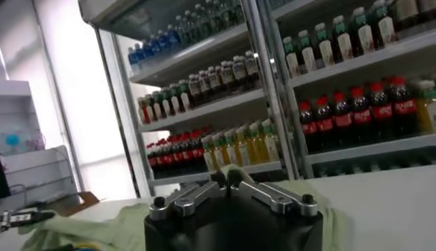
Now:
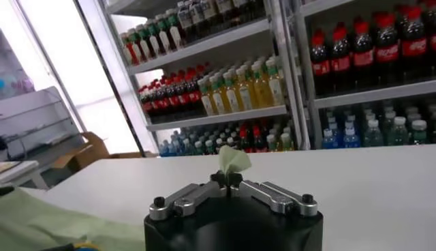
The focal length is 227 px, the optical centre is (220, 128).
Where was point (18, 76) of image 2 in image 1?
[34, 135]
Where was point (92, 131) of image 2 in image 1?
[90, 192]
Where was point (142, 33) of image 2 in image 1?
[156, 97]
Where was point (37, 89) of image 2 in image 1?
[46, 148]
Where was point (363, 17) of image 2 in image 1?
[342, 91]
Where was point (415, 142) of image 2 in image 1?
hidden
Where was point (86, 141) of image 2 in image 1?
[82, 202]
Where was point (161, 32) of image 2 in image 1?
[173, 97]
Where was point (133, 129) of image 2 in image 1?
[136, 184]
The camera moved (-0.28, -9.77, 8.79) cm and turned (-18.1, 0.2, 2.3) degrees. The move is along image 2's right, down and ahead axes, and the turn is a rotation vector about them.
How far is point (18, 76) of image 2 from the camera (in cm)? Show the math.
Same point in image 1: (34, 135)
Lens distortion: small
With the camera's turn undone = (34, 135) rotated by (18.1, -0.2, -2.3) degrees = (25, 69)
Disparity in x = 25 - 18 = 7 px, too small to triangulate
Estimated depth ≈ 278.3 cm
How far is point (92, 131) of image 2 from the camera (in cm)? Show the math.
Same point in image 1: (90, 192)
Lens distortion: small
With the camera's turn undone = (90, 192) rotated by (18.1, -0.2, -2.3) degrees = (95, 124)
Disparity in y = 124 - 131 = -7 px, too small to triangulate
Estimated depth ≈ 283.9 cm
